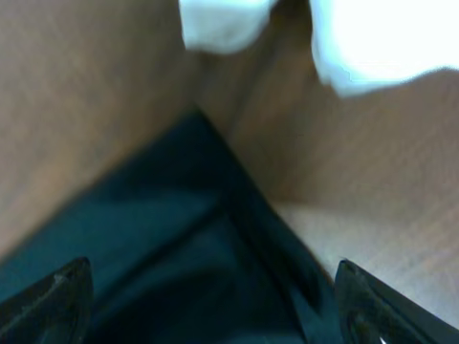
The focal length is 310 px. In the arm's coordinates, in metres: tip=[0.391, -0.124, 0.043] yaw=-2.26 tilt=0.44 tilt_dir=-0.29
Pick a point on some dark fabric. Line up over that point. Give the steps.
Dark fabric: pixel (208, 277)
Going straight down, the gripper lands at: (234, 241)
Gap right in the picture ≈ -0.012 m
Gap up in the picture ≈ -0.018 m
Picture right, in the arm's axes = (cos(yaw), sin(yaw)) = (cos(-2.26), sin(-2.26)) = (-0.636, -0.772)
Picture up, in the arm's axes = (-sin(yaw), cos(yaw)) = (0.772, -0.636)
Move = gap right × picture right + gap up × picture up = -0.012 × (-0.636, -0.772) + (-0.018) × (0.772, -0.636) = (-0.006, 0.021) m
Goal = tip + move = (0.391, -0.124) + (-0.006, 0.021) = (0.385, -0.103) m
Distance to move = √((-0.006)² + 0.021²) = 0.022 m
Already lined up (within 0.02 m)? 0.022 ≥ 0.02, so no
